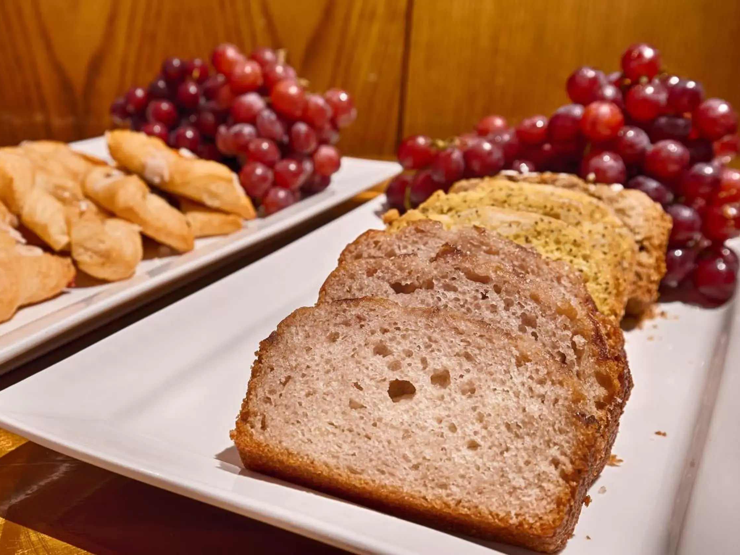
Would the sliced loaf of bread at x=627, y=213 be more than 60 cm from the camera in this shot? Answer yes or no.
no
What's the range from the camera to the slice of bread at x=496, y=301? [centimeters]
33.1 cm.
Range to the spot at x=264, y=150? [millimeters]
Estimated at 536 mm.
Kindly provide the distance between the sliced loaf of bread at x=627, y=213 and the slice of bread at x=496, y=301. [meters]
They're about 0.128 m apart.
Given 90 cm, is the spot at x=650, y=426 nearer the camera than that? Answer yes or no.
yes
